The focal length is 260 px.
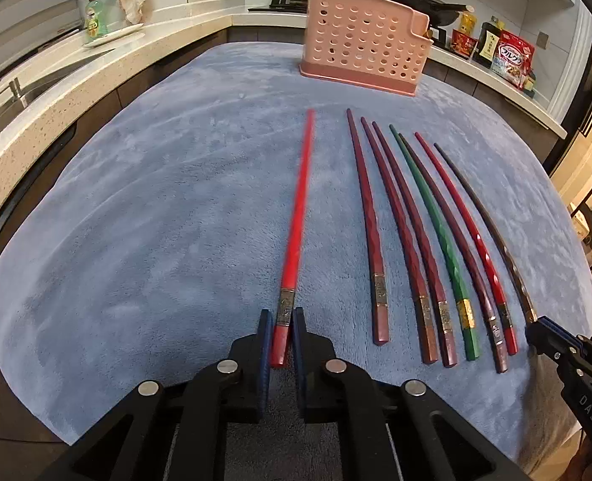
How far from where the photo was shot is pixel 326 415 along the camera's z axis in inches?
2.53

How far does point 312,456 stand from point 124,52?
507 millimetres

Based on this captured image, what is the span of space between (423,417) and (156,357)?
0.12 m

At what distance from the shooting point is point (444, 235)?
16.7 centimetres

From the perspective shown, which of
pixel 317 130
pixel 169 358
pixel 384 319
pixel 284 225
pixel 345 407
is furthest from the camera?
pixel 317 130

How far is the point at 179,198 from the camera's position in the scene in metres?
0.16

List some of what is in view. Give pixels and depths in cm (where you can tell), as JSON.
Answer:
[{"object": "blue cloth", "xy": [154, 227], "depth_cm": 14.7}, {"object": "bright red chopstick", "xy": [300, 211], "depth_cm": 16.6}, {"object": "green soap bottle", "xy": [95, 19]}, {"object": "pink perforated holder", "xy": [365, 46], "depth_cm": 27.2}]

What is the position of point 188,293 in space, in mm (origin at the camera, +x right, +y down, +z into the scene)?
(-57, 28, 127)

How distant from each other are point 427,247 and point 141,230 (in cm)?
18.8

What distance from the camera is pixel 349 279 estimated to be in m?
0.14

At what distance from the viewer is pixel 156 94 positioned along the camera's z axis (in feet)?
0.85

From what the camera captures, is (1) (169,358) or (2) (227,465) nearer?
(2) (227,465)

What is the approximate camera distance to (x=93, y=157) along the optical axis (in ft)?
0.60

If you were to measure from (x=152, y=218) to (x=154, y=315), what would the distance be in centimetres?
6.6

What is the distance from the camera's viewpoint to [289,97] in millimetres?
264

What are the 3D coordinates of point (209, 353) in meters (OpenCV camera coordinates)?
(-0.041, 0.054, 0.112)

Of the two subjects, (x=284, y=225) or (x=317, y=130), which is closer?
(x=284, y=225)

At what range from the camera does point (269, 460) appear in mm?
86
